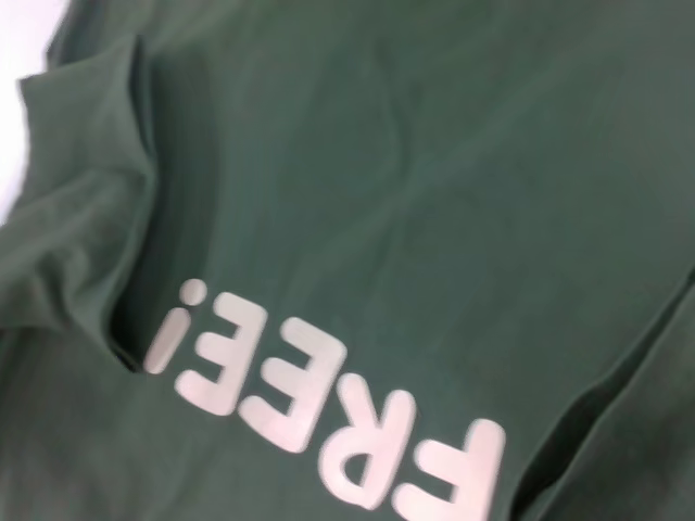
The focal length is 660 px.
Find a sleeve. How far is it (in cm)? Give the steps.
Location: (73, 232)
Edges: (60, 330), (101, 53)
Apparent span = √((101 − 60)² + (330 − 53)²) = 280 px
Actual span ≈ 15.1 cm
Distance = focal length × actual span ÷ apparent span = 660 × 15.1 ÷ 280 = 35.6 cm
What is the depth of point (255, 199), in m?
0.319
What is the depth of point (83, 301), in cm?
32.5
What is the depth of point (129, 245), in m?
0.331
